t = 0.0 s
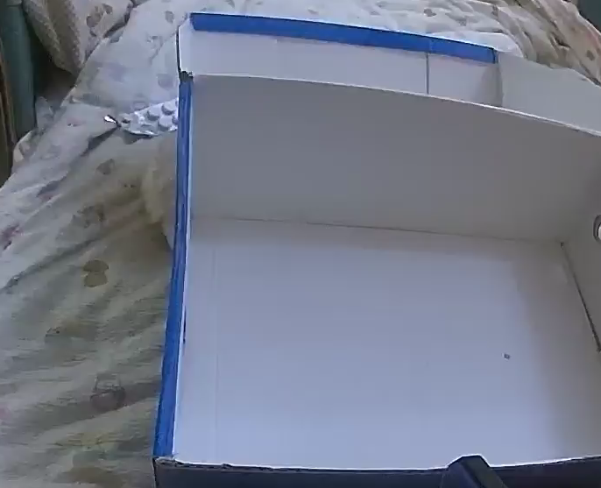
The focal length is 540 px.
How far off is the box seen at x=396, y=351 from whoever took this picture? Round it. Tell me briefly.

The depth of the box seen at x=396, y=351 is 35 cm.

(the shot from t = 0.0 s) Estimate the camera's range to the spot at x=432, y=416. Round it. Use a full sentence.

The spot at x=432, y=416 lies at roughly 32 cm from the camera.

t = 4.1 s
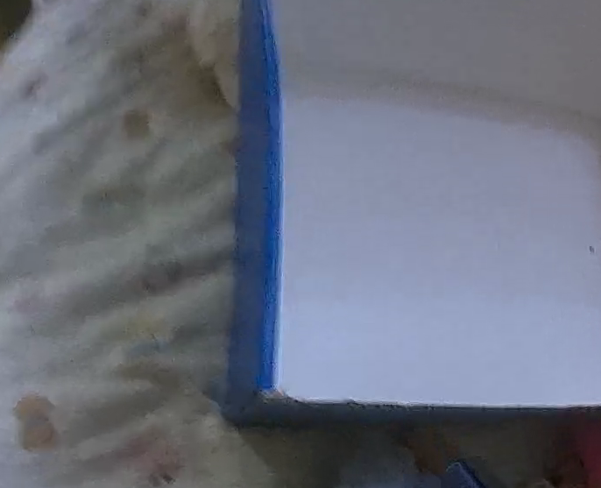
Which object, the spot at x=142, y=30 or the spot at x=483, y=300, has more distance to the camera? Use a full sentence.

Between the spot at x=142, y=30 and the spot at x=483, y=300, the more distant from the lens is the spot at x=142, y=30.

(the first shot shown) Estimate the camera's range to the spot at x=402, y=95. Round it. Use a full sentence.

Seen from the camera, the spot at x=402, y=95 lies at a depth of 33 cm.

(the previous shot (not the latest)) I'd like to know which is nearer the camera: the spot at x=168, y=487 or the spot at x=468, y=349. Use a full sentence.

Comparing how far the spot at x=168, y=487 and the spot at x=468, y=349 are from the camera, the nearer is the spot at x=168, y=487.

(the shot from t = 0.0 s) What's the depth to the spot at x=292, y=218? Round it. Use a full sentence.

The estimated depth of the spot at x=292, y=218 from the camera is 41 cm.

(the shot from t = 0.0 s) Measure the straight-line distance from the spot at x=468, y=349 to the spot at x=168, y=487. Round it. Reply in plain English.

Straight-line distance, the spot at x=468, y=349 to the spot at x=168, y=487: 24 cm.

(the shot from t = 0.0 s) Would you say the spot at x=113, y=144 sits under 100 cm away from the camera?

yes

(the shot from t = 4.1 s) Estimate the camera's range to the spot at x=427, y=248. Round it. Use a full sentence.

The spot at x=427, y=248 lies at roughly 30 cm from the camera.

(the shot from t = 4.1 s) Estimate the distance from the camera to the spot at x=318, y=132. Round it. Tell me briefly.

The depth at the spot at x=318, y=132 is 32 cm.

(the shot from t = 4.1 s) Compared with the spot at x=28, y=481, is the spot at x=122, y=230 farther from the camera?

yes

